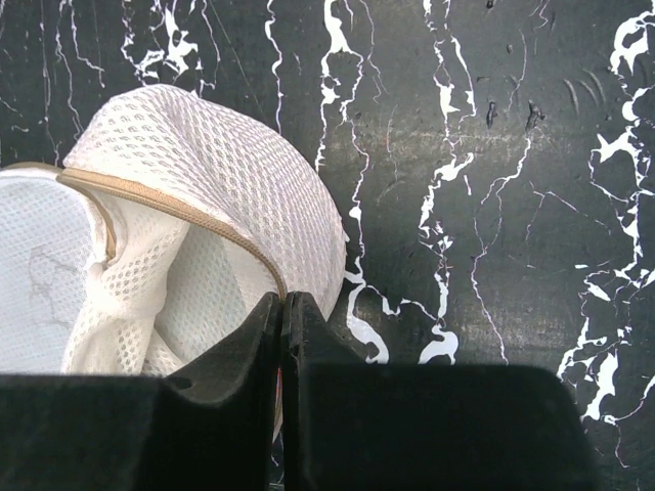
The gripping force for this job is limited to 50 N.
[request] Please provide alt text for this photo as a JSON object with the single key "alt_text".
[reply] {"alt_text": "A black gripper at the tan-trimmed edge of a white mesh fabric item on a black surface with white marble-like veins."}
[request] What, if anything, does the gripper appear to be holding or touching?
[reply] The gripper appears to be touching the tan-trimmed edge of a white mesh fabric item.
[request] As seen in the photo, which lies farther from the camera: the spot at pixel <318, 55> or the point located at <213, 174>? Answer in a sentence.
[reply] Seen from the camera, of the spot at pixel <318, 55> and the point located at <213, 174> the further one is the spot at pixel <318, 55>.
[request] How far from the point located at <213, 174> is the spot at pixel <175, 129>? Answer in a sentence.
[reply] The Euclidean distance from the spot at pixel <175, 129> to the point located at <213, 174> measures 2 centimetres.
[request] camera distance: the spot at pixel <168, 185> less than the spot at pixel <45, 195>? (yes/no)
[reply] Yes.
[request] depth from camera for the spot at pixel <175, 129>
Answer in a sentence.
[reply] The spot at pixel <175, 129> has a depth from the camera of 17 centimetres.
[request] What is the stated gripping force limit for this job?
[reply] The stated gripping force limit is 50 N.
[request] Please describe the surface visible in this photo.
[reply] The surface is black with irregular white veins, resembling marble.
